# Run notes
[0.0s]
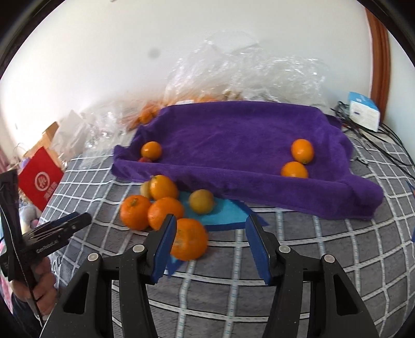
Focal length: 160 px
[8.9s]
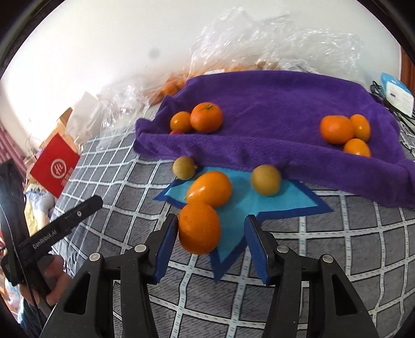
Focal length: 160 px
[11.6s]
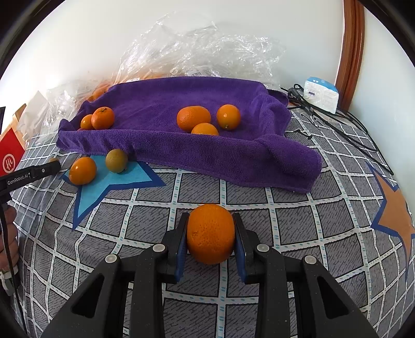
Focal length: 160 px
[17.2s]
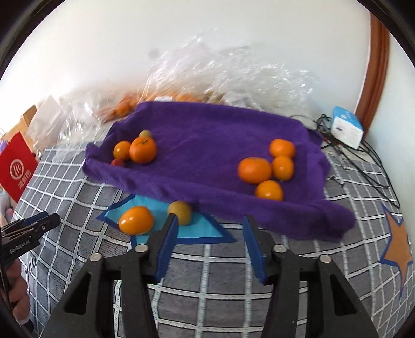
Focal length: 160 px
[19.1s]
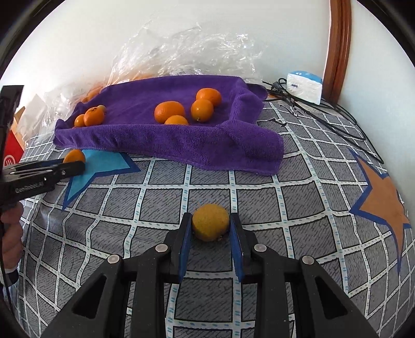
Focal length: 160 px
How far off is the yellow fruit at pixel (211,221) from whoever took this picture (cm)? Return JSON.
{"result_cm": 10.2}
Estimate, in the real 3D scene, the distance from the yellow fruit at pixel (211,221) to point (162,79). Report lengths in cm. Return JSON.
{"result_cm": 32.6}
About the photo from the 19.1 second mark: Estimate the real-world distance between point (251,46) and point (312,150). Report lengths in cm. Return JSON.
{"result_cm": 31.0}
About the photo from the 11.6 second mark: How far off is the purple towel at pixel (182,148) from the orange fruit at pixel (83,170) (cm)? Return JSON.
{"result_cm": 11.8}
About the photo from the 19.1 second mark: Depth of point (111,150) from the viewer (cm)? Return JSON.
{"result_cm": 18.3}
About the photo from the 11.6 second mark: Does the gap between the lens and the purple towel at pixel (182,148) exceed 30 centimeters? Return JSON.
{"result": false}
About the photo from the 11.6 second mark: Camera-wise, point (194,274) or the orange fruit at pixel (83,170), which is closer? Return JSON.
{"result": "point (194,274)"}
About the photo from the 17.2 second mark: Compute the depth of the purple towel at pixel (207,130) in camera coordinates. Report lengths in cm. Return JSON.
{"result_cm": 28.7}
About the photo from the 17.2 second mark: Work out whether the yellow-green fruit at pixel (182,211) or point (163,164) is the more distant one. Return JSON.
{"result": "point (163,164)"}
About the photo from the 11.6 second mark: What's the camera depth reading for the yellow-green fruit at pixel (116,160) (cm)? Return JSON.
{"result_cm": 15.0}
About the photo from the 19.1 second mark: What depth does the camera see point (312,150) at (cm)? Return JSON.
{"result_cm": 17.2}
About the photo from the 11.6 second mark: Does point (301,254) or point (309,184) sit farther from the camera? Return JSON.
{"result": "point (309,184)"}
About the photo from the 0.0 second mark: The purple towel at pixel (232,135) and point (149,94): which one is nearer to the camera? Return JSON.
{"result": "purple towel at pixel (232,135)"}
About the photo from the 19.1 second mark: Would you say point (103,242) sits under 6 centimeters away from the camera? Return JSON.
{"result": false}
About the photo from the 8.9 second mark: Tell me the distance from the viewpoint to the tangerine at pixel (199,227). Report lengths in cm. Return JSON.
{"result_cm": 9.7}
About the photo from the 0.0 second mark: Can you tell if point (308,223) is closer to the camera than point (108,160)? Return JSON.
{"result": true}
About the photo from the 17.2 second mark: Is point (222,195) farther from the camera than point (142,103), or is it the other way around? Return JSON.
{"result": "point (142,103)"}
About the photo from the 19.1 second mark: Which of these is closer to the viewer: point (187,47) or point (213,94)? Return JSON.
{"result": "point (213,94)"}
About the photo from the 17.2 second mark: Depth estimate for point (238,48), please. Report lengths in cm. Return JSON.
{"result_cm": 30.5}
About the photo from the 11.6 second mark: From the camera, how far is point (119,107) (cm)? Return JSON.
{"result_cm": 26.7}
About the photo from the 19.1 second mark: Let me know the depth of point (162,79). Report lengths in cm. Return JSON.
{"result_cm": 29.2}
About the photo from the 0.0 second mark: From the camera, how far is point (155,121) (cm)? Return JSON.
{"result_cm": 30.3}
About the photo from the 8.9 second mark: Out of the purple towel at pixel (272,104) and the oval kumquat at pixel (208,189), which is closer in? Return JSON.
{"result": "oval kumquat"}
